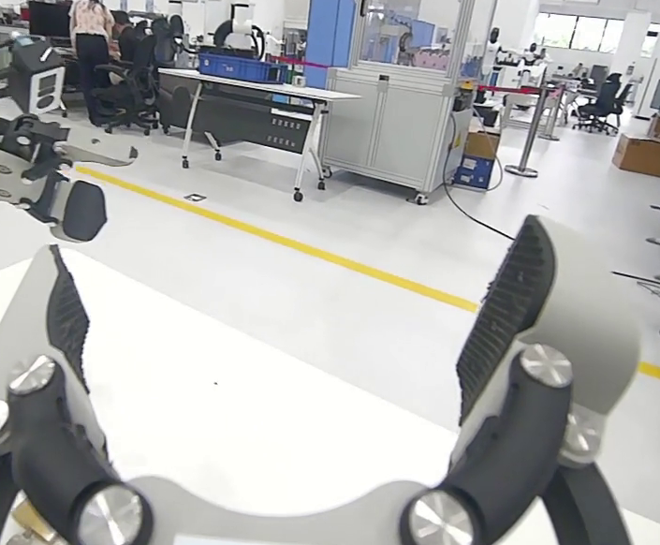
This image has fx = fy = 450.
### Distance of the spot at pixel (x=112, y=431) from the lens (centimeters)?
About 44cm

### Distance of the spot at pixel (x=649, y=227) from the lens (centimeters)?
About 363cm

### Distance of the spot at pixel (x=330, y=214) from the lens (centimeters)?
About 300cm

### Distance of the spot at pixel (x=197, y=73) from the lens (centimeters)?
About 324cm

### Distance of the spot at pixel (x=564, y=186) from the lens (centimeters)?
About 441cm

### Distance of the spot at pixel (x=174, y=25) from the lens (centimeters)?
About 426cm

